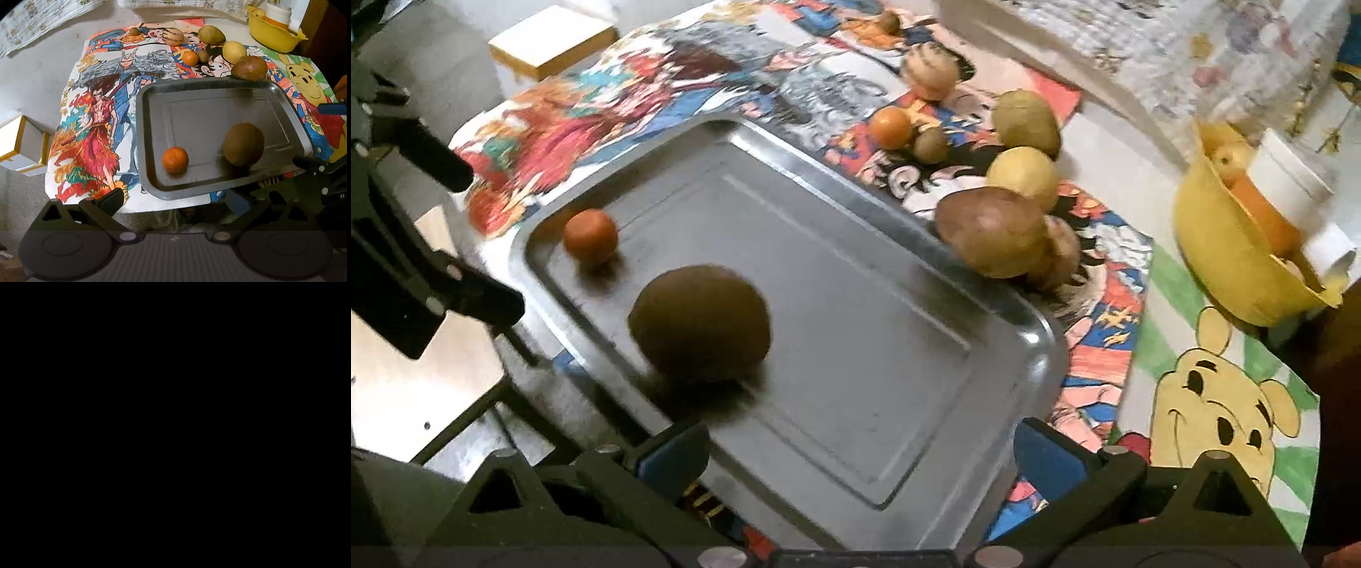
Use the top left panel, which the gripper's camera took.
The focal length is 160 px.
Input: What's the actual width across the small orange at 175,160 (millimeters)? A rough figure will do. Don't use digits.
Output: Thirty-four millimetres
Input: Which of the large brown kiwi at 243,144 and the green-yellow mango at 211,35 is at the front, depth-wise?
Output: The large brown kiwi
Input: How far does the striped melon-like fruit at 173,36 lie from the point of view of this shot (millimeters)? A rough figure will do. Don't use digits.
Output: Three hundred ten millimetres
